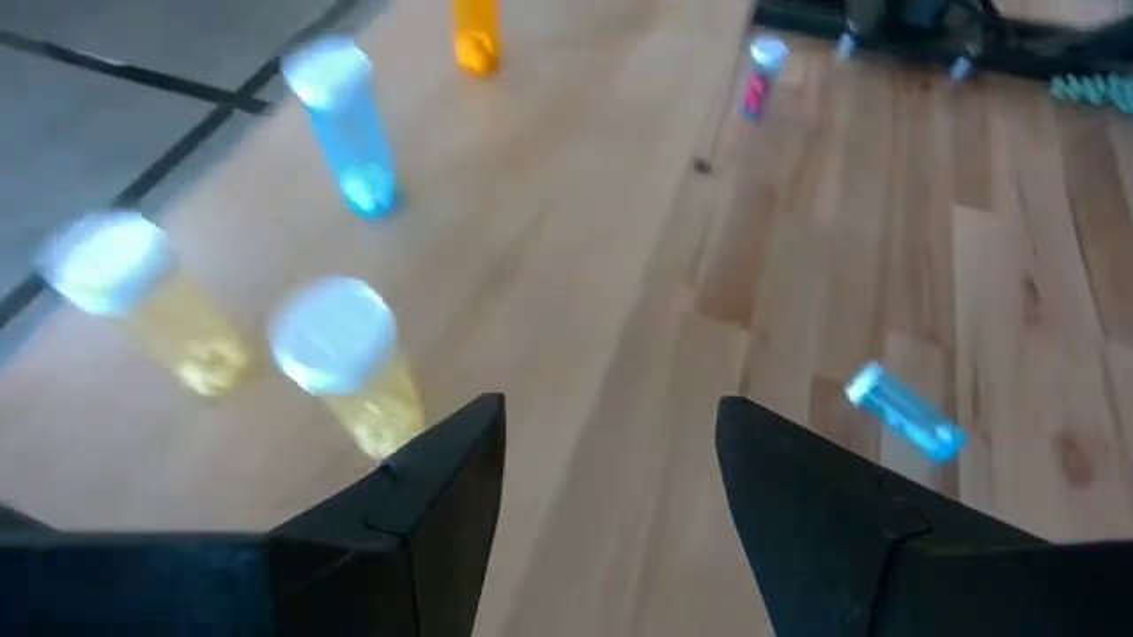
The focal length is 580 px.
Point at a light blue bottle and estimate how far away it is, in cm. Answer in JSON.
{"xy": [328, 69], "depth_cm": 19.3}
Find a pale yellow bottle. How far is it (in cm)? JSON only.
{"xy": [108, 259], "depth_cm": 14.6}
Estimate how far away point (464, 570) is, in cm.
7.7
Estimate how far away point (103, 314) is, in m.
0.147
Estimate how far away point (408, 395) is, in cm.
17.3
